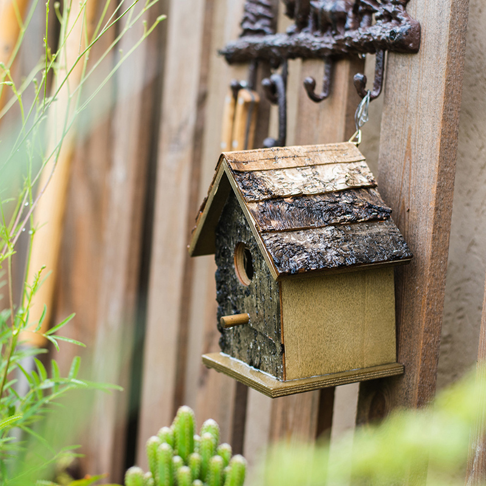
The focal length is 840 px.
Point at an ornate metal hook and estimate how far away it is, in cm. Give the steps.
Pixel: (279, 99)
Edge pixels: (277, 146), (284, 62)
Size in the image = √((284 − 277)² + (146 − 62)²) = 84 px
Physical size ≈ 8.0 cm
Depth = focal length × physical size ÷ size in the image = 840 × 8.0 ÷ 84 = 80.0 cm
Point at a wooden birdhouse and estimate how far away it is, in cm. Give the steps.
Pixel: (300, 268)
Edge pixels: (284, 148), (318, 387)
Size in the image = √((318 − 284)² + (387 − 148)²) = 241 px
Physical size ≈ 18.3 cm
Depth = focal length × physical size ÷ size in the image = 840 × 18.3 ÷ 241 = 63.8 cm
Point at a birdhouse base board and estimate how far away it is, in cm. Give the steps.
Pixel: (293, 386)
Edge pixels: (204, 364), (401, 373)
Size in the image = √((401 − 204)² + (373 − 364)²) = 197 px
Physical size ≈ 15.1 cm
Depth = focal length × physical size ÷ size in the image = 840 × 15.1 ÷ 197 = 64.4 cm
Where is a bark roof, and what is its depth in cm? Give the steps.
Pixel: (304, 210)
Edge pixels: (209, 190), (400, 234)
Size in the image = √((400 − 209)² + (234 − 190)²) = 196 px
Physical size ≈ 14.7 cm
Depth = focal length × physical size ÷ size in the image = 840 × 14.7 ÷ 196 = 63.0 cm
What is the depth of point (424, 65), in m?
0.652
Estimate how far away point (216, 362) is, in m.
0.687
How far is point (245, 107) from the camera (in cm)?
84.8
